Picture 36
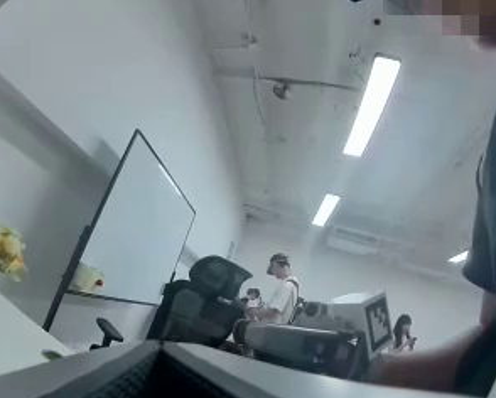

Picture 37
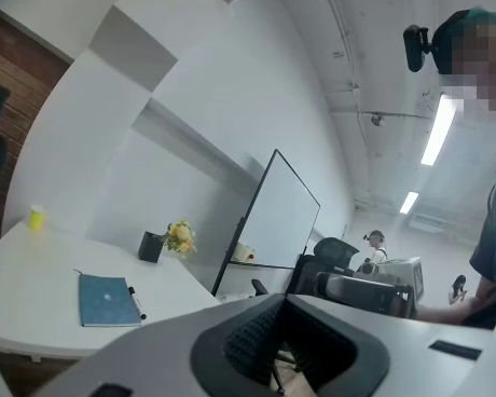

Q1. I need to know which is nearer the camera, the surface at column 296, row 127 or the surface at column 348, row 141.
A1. The surface at column 296, row 127 is closer.

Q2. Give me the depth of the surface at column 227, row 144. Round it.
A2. Roughly 1.1 m from the viewpoint.

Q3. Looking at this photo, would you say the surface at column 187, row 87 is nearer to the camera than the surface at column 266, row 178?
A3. Yes

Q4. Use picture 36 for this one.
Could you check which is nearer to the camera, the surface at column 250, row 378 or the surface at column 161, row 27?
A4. Should be the surface at column 250, row 378.

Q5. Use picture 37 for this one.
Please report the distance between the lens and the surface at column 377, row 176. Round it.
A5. Its depth is about 3.2 m.

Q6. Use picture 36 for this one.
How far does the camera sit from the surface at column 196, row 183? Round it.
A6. About 2.8 m from the camera.

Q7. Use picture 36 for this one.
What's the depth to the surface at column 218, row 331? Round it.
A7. I'd say 1.2 m.

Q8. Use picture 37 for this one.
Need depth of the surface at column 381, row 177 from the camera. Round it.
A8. I'd estimate 3.2 m.

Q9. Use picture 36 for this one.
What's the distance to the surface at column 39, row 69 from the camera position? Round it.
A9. It's about 0.7 m away.

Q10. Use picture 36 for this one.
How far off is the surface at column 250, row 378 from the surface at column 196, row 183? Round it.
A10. Around 2.8 m.

